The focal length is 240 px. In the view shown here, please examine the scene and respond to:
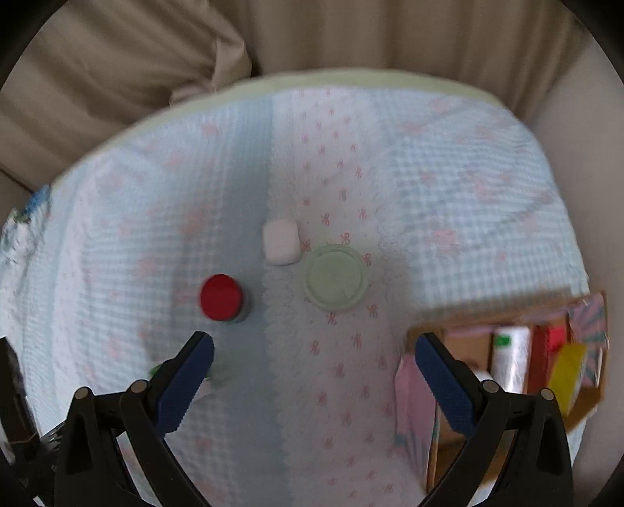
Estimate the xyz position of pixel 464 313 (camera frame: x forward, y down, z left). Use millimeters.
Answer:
(254, 58, -189)

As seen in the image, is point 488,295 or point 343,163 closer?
point 488,295

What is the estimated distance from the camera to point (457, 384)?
66 mm

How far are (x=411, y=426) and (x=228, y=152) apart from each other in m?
0.46

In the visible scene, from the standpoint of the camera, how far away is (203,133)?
37.0cm

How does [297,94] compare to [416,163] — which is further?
[297,94]

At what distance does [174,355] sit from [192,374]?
239 mm

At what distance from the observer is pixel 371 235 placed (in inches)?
11.26

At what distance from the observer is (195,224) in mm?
315

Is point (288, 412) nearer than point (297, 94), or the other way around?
point (288, 412)

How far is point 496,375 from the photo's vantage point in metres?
0.19

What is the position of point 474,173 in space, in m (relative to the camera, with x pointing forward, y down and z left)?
(0.294, -0.148, -0.254)

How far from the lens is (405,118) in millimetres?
334

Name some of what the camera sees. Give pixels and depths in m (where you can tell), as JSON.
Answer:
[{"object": "flat round pale green lid", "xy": [335, 277], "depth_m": 0.245}, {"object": "white rounded case", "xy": [279, 241], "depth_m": 0.286}, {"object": "red cap", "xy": [221, 297], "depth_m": 0.248}, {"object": "white bottle", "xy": [511, 362]}, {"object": "big soft quilt", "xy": [449, 187], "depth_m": 0.291}, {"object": "brown cardboard box", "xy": [518, 315]}]

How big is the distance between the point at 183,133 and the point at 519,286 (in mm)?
648

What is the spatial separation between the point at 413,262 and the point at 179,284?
306 millimetres

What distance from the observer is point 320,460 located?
217 mm

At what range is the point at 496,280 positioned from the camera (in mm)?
255
